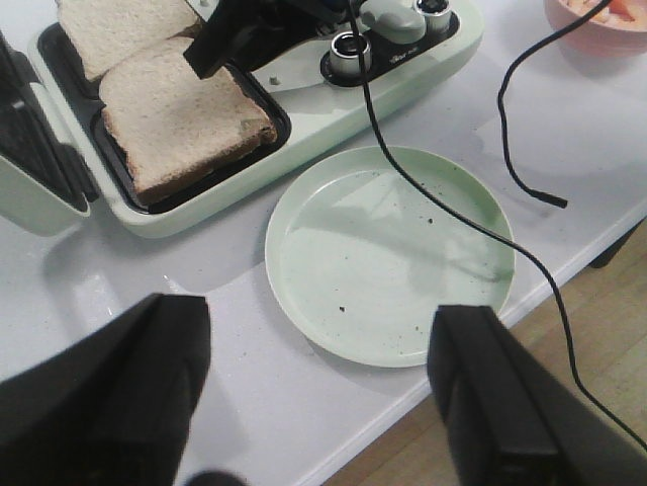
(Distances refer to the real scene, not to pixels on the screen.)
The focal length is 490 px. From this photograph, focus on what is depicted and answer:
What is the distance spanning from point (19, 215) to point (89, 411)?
24.4 centimetres

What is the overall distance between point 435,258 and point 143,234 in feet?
0.715

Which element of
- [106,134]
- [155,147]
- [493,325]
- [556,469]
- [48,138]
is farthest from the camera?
[106,134]

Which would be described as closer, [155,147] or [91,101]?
[155,147]

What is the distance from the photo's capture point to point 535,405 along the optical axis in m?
0.079

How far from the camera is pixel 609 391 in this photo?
41.70 inches

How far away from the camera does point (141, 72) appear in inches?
15.65

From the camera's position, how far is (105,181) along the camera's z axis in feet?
1.201

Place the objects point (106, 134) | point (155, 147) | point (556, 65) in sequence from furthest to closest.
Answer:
point (556, 65), point (106, 134), point (155, 147)

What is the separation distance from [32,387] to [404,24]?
0.360 m

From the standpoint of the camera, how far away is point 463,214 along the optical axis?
399 mm

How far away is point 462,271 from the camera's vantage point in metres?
0.373

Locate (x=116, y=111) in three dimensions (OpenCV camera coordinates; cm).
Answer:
(-15.8, -8.2, 37.9)

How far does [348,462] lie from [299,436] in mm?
35

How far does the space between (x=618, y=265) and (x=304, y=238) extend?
43.37 inches

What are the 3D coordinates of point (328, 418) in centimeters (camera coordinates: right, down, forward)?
(0.2, 13.1, 33.1)

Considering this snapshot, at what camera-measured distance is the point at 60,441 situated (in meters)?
0.068

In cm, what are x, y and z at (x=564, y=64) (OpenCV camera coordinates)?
(23.1, -15.0, 48.2)

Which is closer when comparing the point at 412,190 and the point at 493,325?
the point at 493,325

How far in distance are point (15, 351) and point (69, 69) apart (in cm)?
23.7

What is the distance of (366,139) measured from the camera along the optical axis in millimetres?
448

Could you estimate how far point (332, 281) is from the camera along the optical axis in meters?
0.375

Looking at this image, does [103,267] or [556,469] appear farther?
[103,267]
